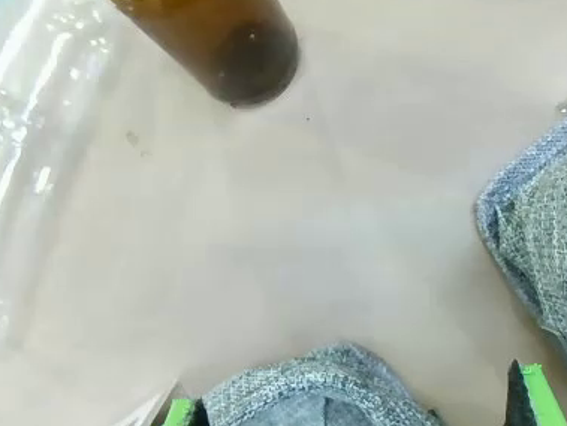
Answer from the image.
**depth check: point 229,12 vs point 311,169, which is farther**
Point 311,169

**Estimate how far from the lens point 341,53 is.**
0.267 m

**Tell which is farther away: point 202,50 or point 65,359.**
Point 65,359

